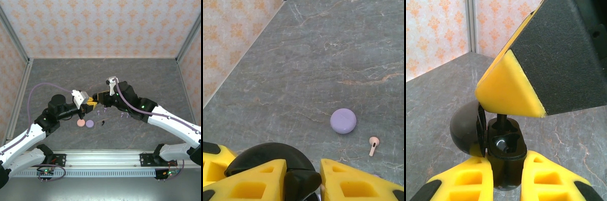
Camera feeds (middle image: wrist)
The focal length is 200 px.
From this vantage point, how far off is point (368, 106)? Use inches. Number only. 15.1
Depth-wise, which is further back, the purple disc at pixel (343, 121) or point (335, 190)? purple disc at pixel (343, 121)
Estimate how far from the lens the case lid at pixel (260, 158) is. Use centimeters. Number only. 9.9
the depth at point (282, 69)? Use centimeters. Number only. 53.6
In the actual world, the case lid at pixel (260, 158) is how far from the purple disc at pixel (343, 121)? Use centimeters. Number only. 28.6
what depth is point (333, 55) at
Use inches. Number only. 19.0
